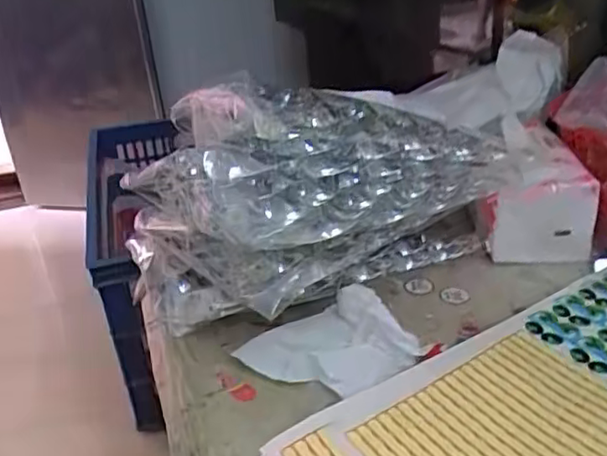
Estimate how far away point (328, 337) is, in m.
0.482
